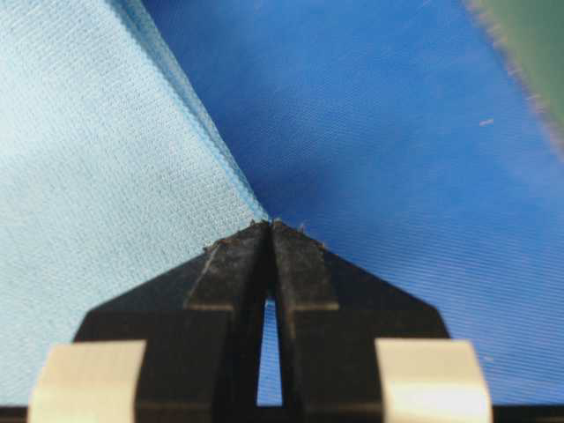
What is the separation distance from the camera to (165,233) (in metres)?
0.189

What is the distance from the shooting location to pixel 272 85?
0.212 meters

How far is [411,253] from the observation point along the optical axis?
0.210 meters

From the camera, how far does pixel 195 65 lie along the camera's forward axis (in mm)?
211

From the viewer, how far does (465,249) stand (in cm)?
21.0

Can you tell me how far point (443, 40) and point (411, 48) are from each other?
1.3 cm

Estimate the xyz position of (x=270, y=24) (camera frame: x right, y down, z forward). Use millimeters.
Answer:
(-3, -73, 214)

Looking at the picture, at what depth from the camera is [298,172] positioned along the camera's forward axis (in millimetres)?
210

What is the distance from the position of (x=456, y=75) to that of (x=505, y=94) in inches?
0.78

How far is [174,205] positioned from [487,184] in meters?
0.114

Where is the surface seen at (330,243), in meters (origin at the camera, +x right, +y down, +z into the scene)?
(0.019, 0.009, 0.206)

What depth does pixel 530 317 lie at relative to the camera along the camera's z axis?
0.671 feet

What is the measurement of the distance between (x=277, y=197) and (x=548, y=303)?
0.105 meters

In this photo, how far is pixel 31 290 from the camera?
0.190 m

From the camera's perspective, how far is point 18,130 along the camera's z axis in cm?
19.2

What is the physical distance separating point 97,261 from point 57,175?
0.032 meters

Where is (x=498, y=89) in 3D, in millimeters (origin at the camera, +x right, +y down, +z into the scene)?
(83, -49, 216)
